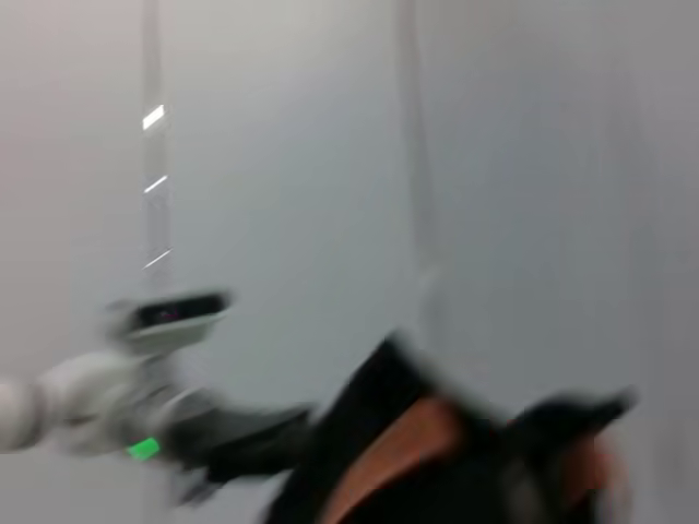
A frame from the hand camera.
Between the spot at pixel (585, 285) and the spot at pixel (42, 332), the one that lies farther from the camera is the spot at pixel (42, 332).
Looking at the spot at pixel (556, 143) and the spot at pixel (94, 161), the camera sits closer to the spot at pixel (556, 143).
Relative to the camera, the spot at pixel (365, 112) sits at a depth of 0.827 metres.
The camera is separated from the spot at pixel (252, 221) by 0.829 metres.
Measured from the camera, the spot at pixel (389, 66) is 0.829 metres away.
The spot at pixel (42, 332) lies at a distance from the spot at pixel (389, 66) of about 0.539 metres.
